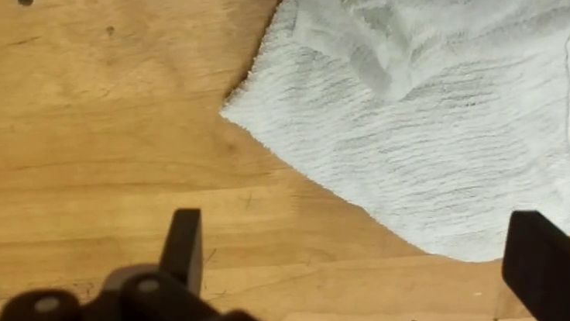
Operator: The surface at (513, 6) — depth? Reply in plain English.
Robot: It's roughly 301 mm from the lens.
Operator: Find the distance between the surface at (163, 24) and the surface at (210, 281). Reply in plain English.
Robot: Around 213 mm.
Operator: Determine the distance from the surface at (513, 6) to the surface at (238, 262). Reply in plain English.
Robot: It's about 255 mm.
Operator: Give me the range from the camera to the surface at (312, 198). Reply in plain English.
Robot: It's 393 mm away.
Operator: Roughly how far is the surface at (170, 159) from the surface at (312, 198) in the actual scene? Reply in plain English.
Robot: I'd say 100 mm.
